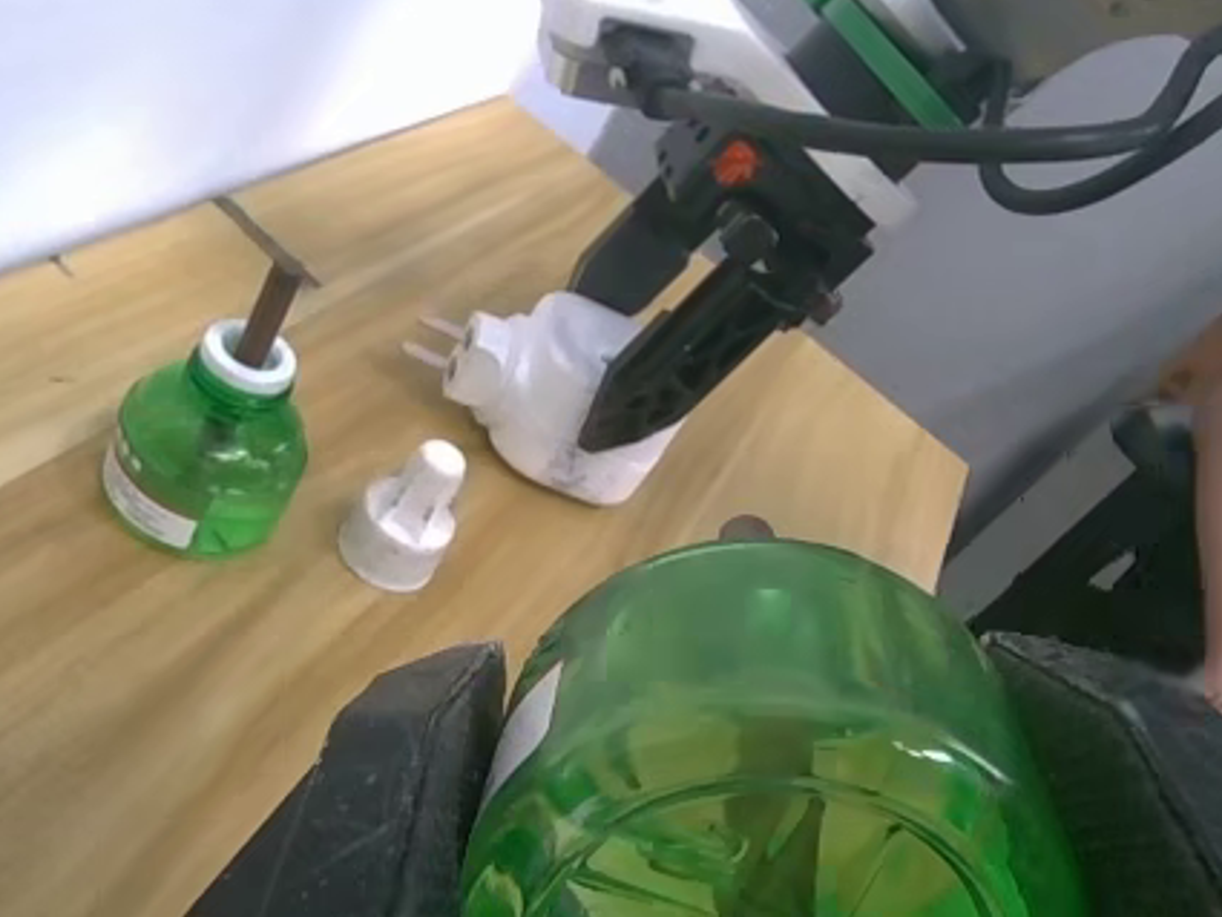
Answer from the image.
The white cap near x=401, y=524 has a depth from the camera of 11.6 in.
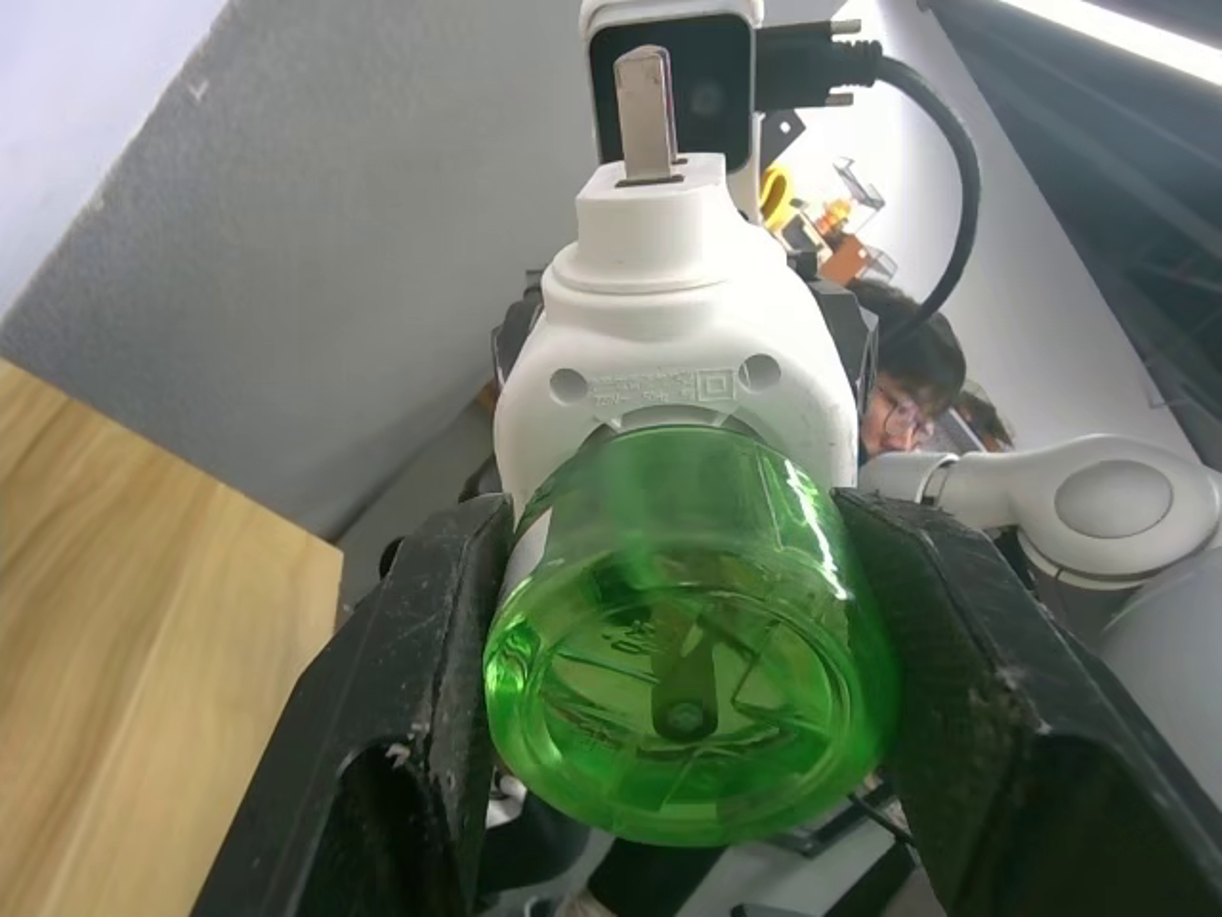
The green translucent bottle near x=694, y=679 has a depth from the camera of 3.1 in.
